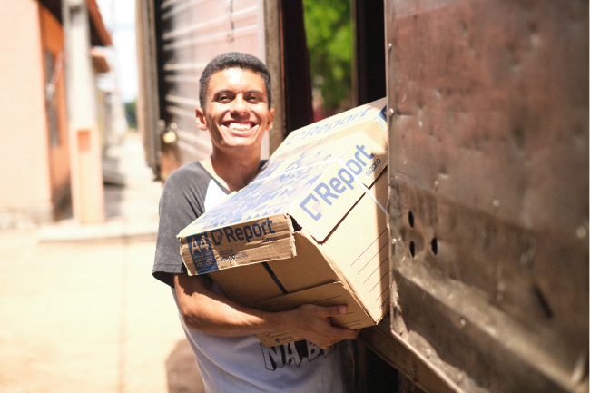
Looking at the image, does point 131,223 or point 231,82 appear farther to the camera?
point 131,223

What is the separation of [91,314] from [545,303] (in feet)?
13.6

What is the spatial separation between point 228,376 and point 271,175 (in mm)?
647

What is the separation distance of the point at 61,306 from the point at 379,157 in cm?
394

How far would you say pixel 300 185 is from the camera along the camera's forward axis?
128cm

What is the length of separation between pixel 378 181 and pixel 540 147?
0.63m

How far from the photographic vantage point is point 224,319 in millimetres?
1461

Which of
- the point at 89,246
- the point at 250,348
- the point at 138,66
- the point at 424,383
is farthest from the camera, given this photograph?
the point at 138,66

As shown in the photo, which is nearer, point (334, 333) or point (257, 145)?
point (334, 333)

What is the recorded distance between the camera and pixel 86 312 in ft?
14.2

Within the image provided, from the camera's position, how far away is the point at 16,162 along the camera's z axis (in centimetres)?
720

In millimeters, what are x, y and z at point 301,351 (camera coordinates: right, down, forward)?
(21, 484, 1646)

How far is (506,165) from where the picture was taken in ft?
2.68

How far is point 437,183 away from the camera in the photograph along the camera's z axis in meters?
1.04

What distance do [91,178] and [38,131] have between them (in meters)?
1.23

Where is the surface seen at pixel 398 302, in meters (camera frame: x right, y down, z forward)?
(0.24, 0.25, 1.23)

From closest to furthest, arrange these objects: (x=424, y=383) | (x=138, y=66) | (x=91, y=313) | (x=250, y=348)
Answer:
(x=424, y=383) < (x=250, y=348) < (x=91, y=313) < (x=138, y=66)

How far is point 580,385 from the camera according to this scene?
0.69 meters

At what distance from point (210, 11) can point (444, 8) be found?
168 inches

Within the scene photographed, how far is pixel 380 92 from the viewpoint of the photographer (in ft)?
11.3

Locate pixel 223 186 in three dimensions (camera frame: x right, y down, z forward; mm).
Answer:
(-229, -32, 1695)

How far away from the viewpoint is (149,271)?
5.32 meters

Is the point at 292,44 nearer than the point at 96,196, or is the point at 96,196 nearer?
the point at 292,44
